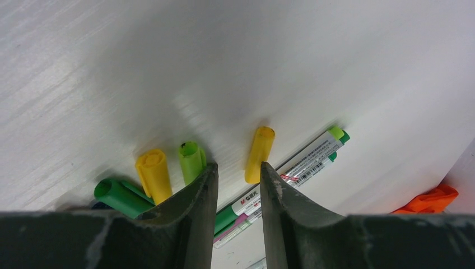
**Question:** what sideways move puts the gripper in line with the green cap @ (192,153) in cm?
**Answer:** Left by 2.3 cm.

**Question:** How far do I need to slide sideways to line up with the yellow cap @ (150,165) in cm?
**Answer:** Left by 4.1 cm.

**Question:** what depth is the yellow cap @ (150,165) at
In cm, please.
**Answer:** Approx. 11.4 cm.

